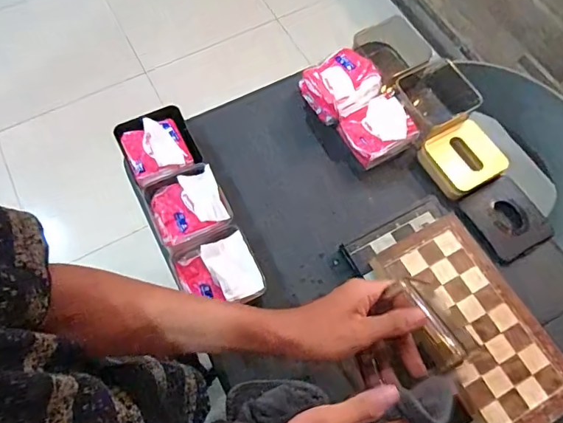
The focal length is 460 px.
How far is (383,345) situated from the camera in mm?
457

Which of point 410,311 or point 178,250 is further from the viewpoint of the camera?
point 178,250

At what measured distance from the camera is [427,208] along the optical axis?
765mm

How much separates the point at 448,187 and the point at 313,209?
23.4 centimetres

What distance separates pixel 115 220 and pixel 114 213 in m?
0.027

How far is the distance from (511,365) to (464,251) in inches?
6.25

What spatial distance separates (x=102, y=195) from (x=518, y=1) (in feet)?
5.553

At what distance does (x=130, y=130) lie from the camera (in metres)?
0.741

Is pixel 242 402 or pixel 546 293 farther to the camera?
pixel 546 293

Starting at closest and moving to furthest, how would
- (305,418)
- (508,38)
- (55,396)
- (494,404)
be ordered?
(55,396)
(305,418)
(494,404)
(508,38)

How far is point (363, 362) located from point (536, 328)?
0.348 m

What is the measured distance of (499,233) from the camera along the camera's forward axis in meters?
0.792

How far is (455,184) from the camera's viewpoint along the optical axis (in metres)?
0.796

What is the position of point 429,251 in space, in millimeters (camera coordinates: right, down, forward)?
(218, 57, 694)

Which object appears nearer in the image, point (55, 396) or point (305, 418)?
point (55, 396)

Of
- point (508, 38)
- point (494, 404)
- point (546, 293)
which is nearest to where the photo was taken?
point (494, 404)

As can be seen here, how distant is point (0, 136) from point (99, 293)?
1581 mm

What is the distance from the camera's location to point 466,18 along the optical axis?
1.817m

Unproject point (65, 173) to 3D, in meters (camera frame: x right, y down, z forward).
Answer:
(-0.856, -0.150, 1.743)

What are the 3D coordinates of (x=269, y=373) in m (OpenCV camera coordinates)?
(-0.020, 0.237, 0.687)

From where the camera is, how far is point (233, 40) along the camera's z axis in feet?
6.221

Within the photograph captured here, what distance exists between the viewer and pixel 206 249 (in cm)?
66.3

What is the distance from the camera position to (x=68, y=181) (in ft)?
5.755
